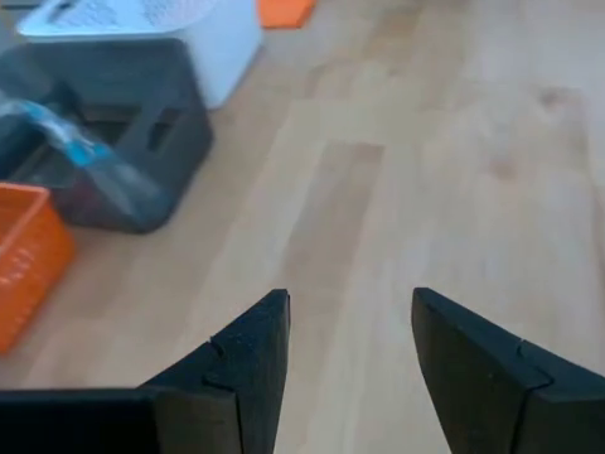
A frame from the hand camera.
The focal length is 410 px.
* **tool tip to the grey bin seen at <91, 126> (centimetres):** 40.0
